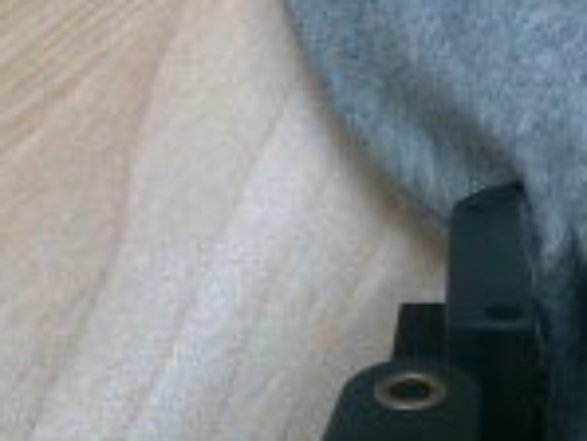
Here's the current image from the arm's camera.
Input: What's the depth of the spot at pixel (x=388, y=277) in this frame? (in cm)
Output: 11.5 cm
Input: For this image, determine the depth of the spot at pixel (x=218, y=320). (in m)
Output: 0.116 m
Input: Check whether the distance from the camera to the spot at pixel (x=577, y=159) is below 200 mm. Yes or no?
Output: Yes
